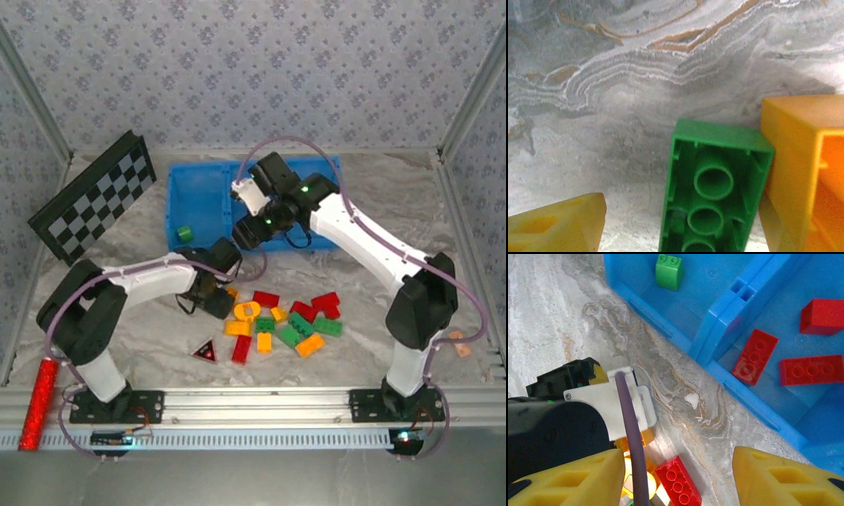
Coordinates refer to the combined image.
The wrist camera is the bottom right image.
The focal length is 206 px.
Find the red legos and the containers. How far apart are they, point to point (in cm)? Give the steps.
Red legos: pixel (755, 356), depth ≈ 25.2 cm
Containers: pixel (728, 312), depth ≈ 17.1 cm
Difference across the image ≈ 6.0 cm
Depth difference = 25.2 − 17.1 = 8.1 cm
Straight-line distance = √(difference across the image² + depth difference²) = √(6.0² + 8.1²) = 10.1 cm
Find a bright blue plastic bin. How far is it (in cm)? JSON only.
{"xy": [718, 322], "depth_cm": 17.4}
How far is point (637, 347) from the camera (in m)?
0.302
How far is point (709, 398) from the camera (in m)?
0.279
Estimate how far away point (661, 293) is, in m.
0.300
